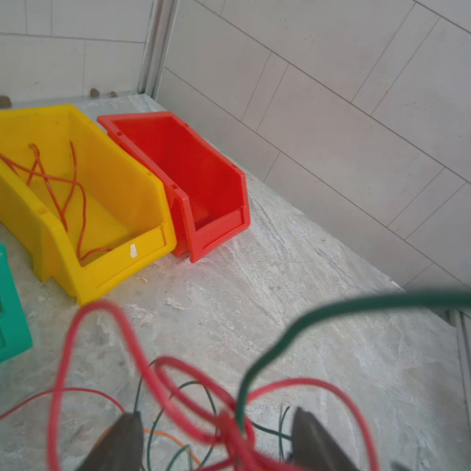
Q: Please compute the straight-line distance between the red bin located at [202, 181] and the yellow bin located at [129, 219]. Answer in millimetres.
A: 119 millimetres
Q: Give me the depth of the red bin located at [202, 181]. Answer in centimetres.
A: 40.0 centimetres
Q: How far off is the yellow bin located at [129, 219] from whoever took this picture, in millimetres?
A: 329 millimetres
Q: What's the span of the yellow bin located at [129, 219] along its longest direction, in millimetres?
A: 180 millimetres
